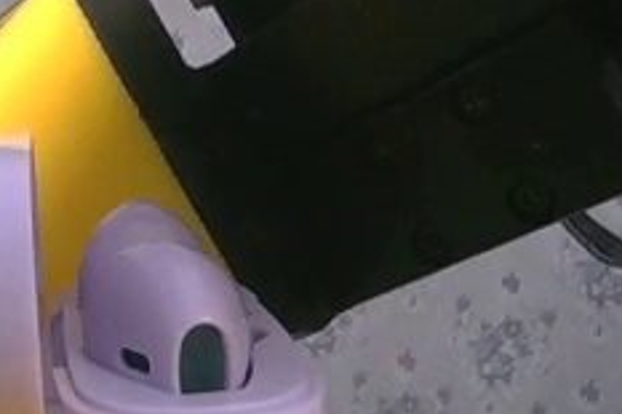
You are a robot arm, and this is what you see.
Operator: For a 3 centimetres opening, is the lilac earbud seen at column 164, row 311 narrow enough? (Y/N)
Robot: Y
